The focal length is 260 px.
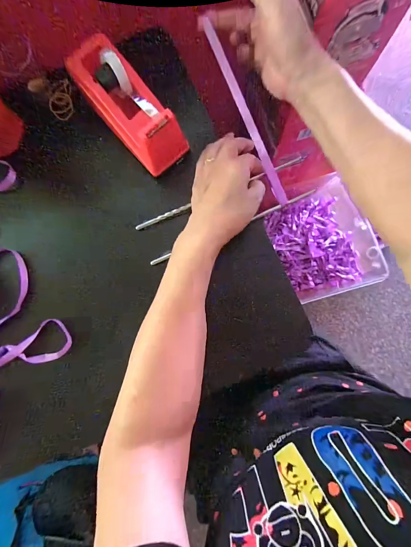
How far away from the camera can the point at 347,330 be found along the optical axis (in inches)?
41.03

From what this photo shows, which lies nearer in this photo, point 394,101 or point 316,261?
point 316,261

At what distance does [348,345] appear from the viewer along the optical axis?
40.87 inches

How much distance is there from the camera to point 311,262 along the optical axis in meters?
0.725

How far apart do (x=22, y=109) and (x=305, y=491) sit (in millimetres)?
558

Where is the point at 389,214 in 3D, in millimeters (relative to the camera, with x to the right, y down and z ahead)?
(195, -62, 274)

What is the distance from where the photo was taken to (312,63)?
0.848 feet

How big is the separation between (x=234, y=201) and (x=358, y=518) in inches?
10.98

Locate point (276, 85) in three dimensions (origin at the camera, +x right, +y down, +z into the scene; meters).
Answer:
(0.081, -0.215, 0.295)

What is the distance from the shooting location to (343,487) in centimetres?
20.9

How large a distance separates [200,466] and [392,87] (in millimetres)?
1810

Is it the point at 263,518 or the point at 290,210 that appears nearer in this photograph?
the point at 263,518

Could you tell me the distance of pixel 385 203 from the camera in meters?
0.273

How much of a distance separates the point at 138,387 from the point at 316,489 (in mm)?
178

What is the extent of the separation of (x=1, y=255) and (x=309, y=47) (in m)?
0.425

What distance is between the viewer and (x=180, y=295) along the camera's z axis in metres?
0.255

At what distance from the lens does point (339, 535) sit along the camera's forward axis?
7.47 inches

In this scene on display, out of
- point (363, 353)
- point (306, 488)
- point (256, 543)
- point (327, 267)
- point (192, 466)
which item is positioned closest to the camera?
point (256, 543)

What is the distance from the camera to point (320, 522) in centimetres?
20.3

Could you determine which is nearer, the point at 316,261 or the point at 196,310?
the point at 196,310

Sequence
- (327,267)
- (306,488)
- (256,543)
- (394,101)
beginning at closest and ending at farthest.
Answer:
1. (256,543)
2. (306,488)
3. (327,267)
4. (394,101)

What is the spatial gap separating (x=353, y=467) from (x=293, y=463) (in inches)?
2.34

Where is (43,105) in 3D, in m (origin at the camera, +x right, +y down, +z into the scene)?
(-0.229, -0.238, 0.366)
